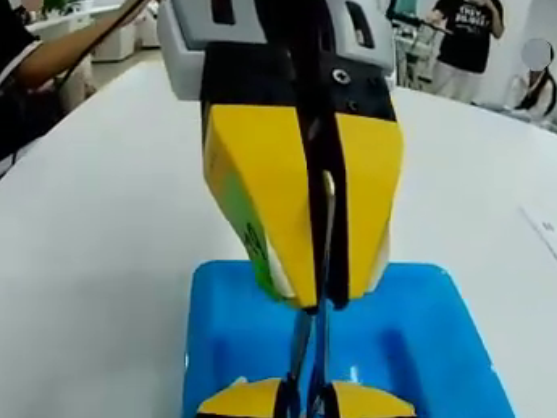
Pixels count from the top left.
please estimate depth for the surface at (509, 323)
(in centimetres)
~19.2 centimetres.
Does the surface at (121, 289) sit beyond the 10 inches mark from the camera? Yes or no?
No.
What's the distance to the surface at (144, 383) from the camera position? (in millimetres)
~144 millimetres.
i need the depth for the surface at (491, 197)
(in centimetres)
~33.4 centimetres.
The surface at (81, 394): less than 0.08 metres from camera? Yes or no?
No.
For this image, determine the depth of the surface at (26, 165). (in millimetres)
~290 millimetres.
